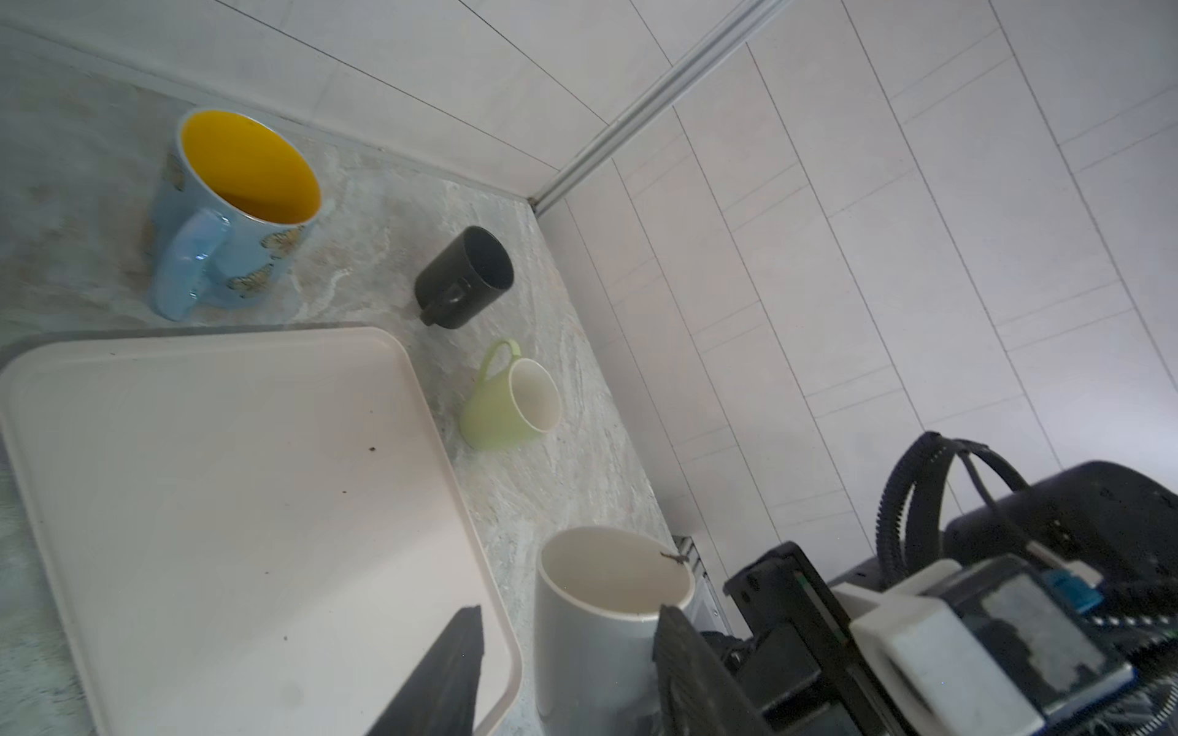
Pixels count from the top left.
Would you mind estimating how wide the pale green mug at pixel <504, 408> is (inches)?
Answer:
Around 4.0 in across.
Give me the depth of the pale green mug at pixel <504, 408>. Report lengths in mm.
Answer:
The pale green mug at pixel <504, 408> sits about 432 mm away.
